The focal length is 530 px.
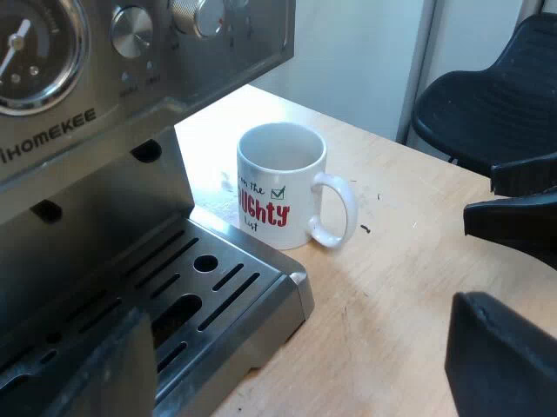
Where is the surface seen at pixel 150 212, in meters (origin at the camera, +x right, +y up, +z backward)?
(-0.106, 0.007, -0.416)

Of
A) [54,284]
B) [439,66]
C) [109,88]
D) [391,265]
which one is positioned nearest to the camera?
[109,88]

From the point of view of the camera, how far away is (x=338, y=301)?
1.503 feet

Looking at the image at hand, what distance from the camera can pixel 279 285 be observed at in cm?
39.2

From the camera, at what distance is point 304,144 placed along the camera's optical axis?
49.7 cm

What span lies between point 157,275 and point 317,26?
1.180 meters

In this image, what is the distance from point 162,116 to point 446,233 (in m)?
0.372

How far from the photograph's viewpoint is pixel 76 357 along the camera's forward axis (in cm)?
9.2

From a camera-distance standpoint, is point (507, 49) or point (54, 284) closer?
point (54, 284)

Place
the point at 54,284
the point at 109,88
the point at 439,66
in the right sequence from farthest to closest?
the point at 439,66 > the point at 54,284 > the point at 109,88

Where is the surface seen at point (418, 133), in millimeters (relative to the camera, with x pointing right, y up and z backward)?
(280, 187, -1118)

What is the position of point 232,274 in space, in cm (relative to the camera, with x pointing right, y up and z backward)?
(-4.0, -4.0, -40.2)

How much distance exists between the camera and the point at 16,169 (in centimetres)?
18.5

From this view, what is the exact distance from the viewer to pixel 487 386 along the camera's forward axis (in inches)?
3.98

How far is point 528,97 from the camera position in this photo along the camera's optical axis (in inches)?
46.88

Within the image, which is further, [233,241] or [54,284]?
[233,241]

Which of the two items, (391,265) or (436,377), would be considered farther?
(391,265)

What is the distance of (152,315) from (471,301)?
295 millimetres

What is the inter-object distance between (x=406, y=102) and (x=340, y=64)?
20.8 cm

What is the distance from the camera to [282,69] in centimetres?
154.9

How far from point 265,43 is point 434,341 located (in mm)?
281

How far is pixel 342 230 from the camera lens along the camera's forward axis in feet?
1.731

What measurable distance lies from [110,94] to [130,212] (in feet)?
0.662
